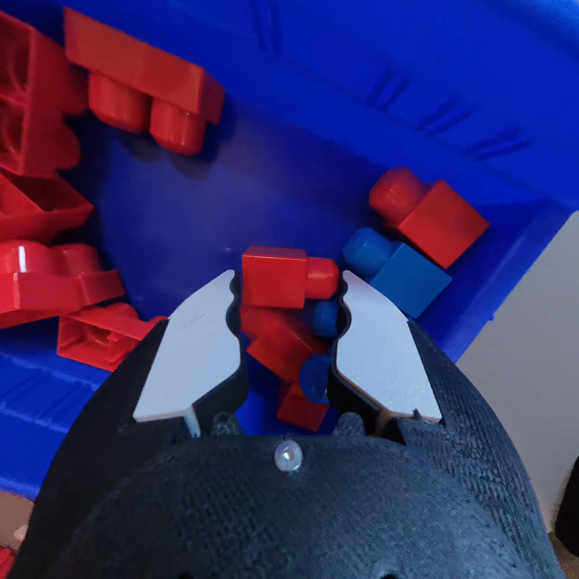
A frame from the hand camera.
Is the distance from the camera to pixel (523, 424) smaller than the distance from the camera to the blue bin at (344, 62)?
No
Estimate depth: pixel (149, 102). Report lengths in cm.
13.0 cm
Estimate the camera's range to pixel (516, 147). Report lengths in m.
0.089 m
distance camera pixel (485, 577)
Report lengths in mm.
37 mm
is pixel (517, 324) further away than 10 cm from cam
Yes
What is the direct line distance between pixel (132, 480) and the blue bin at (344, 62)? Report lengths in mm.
130 mm
